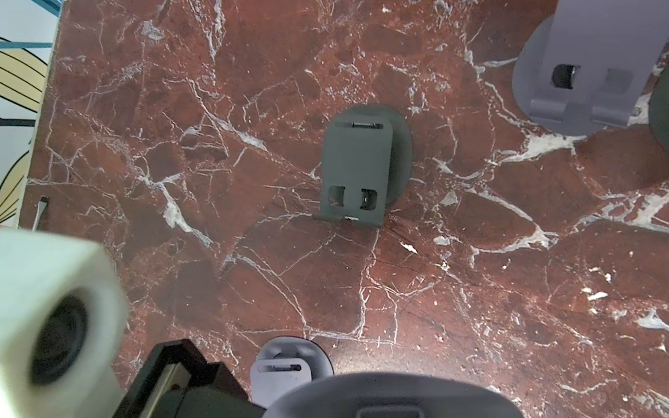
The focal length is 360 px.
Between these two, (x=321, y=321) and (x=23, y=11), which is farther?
(x=23, y=11)

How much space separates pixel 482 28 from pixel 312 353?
290mm

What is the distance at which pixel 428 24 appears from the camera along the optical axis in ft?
0.986

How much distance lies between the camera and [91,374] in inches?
3.51

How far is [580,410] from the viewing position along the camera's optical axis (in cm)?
22.5

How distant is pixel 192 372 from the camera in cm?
15.9

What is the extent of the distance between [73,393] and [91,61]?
472mm

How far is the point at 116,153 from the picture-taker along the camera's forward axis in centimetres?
43.8

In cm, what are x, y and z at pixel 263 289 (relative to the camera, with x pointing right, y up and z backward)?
(-6.4, -7.2, -34.7)

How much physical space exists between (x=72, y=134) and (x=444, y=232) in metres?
0.436

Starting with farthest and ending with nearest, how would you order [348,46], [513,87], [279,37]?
1. [279,37]
2. [348,46]
3. [513,87]

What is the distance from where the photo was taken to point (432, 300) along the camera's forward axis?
0.279 metres

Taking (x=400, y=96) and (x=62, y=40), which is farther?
(x=62, y=40)

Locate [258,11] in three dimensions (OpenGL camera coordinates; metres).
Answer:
(-0.067, 0.171, -0.373)

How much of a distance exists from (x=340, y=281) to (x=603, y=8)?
0.248m

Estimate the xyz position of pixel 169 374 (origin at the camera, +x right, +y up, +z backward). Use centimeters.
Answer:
(-6.4, -6.2, -14.7)

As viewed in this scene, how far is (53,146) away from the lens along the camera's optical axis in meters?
0.481

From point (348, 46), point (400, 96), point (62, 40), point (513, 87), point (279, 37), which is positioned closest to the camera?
point (513, 87)

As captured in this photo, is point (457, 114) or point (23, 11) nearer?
point (457, 114)

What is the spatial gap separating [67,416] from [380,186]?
0.232m

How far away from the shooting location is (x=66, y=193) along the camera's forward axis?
46.8 centimetres

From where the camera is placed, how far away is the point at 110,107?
1.468 ft

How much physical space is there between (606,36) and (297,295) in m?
0.283
